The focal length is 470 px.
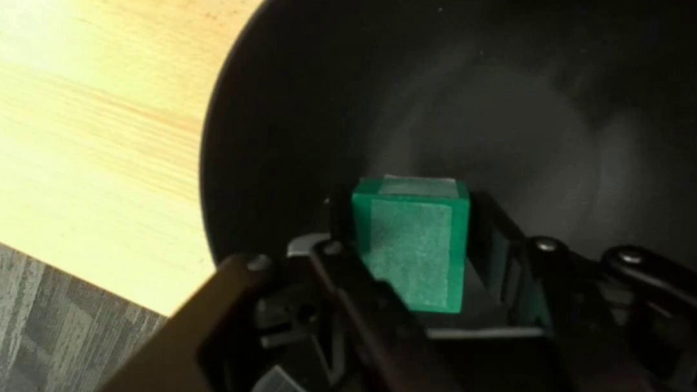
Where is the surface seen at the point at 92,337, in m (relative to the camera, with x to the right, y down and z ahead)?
(-0.932, 0.515, 1.699)

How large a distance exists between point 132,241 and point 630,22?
0.258 metres

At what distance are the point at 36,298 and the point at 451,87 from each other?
2017 mm

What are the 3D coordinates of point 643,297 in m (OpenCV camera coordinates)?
(0.069, 0.024, 0.111)

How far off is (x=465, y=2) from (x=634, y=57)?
58 millimetres

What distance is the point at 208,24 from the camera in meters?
0.216

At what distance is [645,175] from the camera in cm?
16.9

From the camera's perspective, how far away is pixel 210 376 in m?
0.084

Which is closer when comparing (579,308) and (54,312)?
(579,308)

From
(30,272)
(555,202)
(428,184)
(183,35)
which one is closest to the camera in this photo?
(428,184)

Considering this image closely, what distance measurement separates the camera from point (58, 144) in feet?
0.882

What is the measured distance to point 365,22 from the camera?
157 millimetres

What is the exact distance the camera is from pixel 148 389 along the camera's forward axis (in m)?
0.078

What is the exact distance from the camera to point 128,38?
23.3 centimetres

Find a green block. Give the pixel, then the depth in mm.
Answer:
(414,249), 153 mm

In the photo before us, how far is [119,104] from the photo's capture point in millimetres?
246

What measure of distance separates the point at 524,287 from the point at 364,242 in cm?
5.5

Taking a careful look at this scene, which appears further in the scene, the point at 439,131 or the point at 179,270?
the point at 179,270
